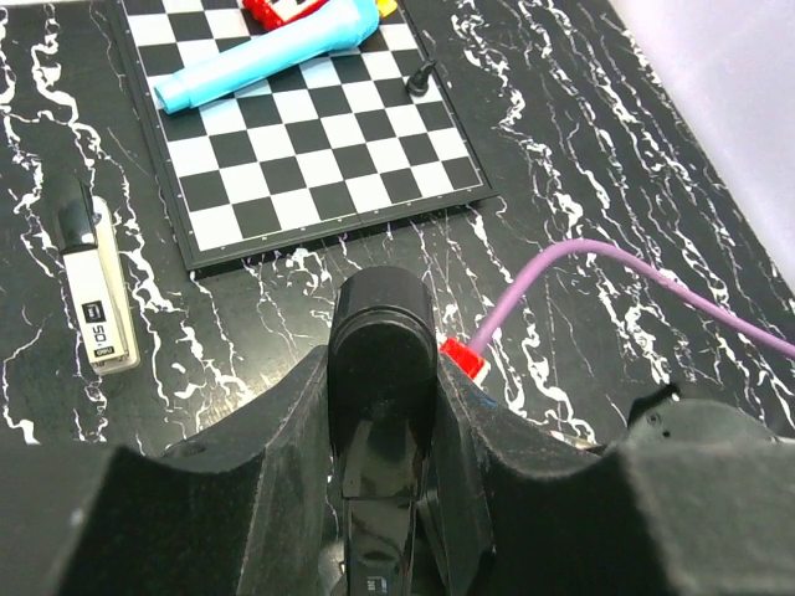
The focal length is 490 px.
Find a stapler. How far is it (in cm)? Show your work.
Position in the image: (81, 220)
Opposite edges: (69, 173), (114, 373)
Size in pixels = sqrt((114 - 69)**2 + (373 - 173)**2) = 205 px
True size ~ 15.5 cm
Depth = focal length * true size / size in pixels = 490 * 15.5 / 205 = 37.0 cm
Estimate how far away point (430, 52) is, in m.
0.55
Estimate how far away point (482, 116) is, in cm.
56.4
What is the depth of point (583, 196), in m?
0.57
